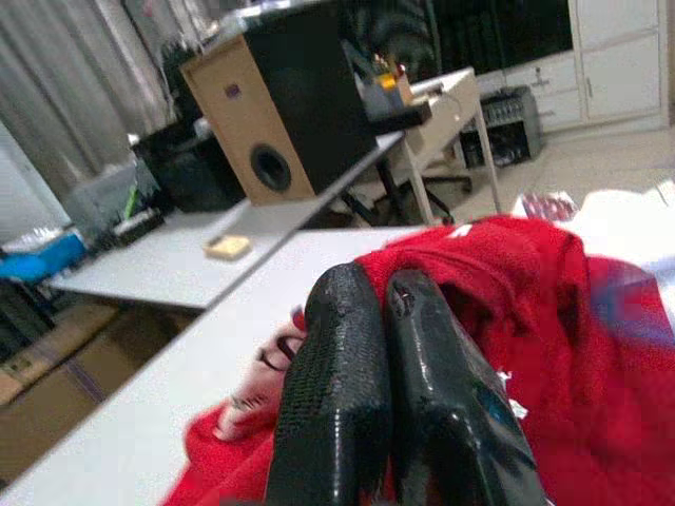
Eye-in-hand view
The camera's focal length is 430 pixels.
Checking: how far is the point at (397, 353) from my camera right now?
Options: 67 mm | 139 mm
-> 67 mm
Checking: how far is the point at (287, 160) from my camera right now?
Options: 879 mm | 8584 mm | 1879 mm | 4016 mm
-> 879 mm
Checking: how far is the point at (59, 250) from my camera right now?
Options: 1160 mm | 576 mm
-> 1160 mm
